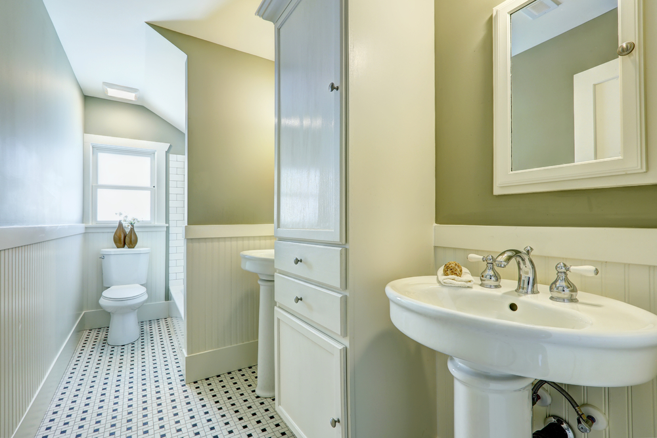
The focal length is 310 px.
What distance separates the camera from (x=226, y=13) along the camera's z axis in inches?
72.4

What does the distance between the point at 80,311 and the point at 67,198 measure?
111 centimetres

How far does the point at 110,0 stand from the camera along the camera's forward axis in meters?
1.75

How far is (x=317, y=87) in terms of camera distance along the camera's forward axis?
4.03ft

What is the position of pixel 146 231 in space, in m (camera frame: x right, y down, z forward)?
(-1.88, 0.13, 3.19)

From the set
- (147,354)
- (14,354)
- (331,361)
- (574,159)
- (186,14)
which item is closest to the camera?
(574,159)

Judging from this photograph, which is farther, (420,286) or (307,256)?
(307,256)

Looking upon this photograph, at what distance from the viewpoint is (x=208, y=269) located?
2127 mm

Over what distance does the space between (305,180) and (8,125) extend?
1277 mm

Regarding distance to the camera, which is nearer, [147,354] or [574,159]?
[574,159]

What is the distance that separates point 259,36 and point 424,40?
1249 millimetres

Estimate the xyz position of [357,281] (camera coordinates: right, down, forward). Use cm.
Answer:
(10, 22, 106)

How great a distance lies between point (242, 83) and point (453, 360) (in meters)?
2.18

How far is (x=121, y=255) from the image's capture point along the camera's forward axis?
9.53 ft

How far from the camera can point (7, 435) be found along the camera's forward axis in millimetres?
1223

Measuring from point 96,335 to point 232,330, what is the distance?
1571 mm

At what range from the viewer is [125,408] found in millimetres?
1729

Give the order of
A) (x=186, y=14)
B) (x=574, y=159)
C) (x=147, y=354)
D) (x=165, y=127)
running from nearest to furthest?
1. (x=574, y=159)
2. (x=186, y=14)
3. (x=147, y=354)
4. (x=165, y=127)

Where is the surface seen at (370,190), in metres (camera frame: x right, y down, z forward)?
(0.15, -0.10, 1.10)

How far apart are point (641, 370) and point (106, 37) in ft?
9.80

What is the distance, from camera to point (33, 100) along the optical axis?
1597mm

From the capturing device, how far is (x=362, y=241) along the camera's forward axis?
1.08 meters

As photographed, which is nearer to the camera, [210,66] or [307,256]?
[307,256]
